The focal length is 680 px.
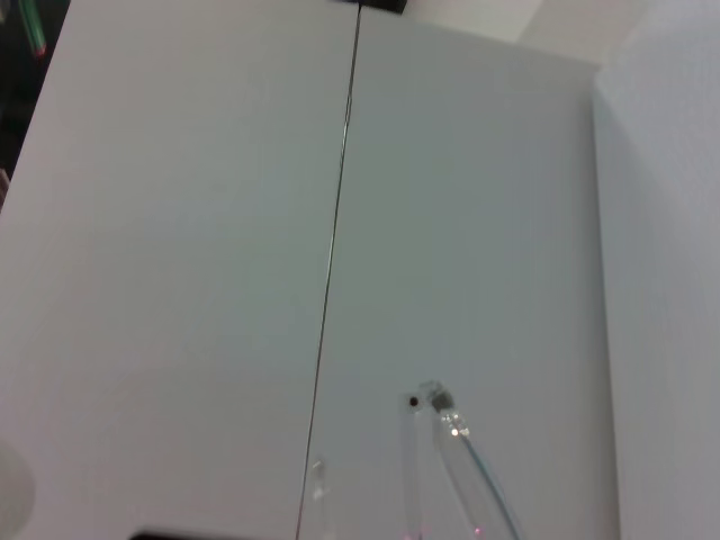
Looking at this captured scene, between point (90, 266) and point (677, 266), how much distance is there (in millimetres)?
557

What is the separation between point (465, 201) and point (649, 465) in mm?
326

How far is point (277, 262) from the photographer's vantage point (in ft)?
2.276

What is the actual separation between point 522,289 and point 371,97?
27.9 cm

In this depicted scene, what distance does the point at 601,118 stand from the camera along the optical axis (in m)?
0.817

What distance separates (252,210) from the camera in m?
0.706

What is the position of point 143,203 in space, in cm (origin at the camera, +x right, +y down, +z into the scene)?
(-22.4, -6.9, 68.4)

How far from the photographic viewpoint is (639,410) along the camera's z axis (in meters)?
0.678

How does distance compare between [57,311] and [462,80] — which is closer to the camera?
[57,311]

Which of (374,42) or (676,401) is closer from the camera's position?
(676,401)

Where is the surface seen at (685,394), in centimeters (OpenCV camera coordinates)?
(28.6, 11.0, 61.9)

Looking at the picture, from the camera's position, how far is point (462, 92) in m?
0.818

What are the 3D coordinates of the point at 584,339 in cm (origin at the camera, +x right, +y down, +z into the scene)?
(23.5, 7.3, 74.1)

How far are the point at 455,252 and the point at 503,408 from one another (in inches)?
6.80

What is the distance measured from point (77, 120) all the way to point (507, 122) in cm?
47.9

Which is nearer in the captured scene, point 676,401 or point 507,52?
point 676,401

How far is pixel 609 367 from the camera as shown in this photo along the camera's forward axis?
0.735 meters

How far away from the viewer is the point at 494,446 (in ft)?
2.223

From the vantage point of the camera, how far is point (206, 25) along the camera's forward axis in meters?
0.772

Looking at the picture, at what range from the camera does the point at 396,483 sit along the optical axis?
25.34 inches

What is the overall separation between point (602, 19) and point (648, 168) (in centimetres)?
32.9
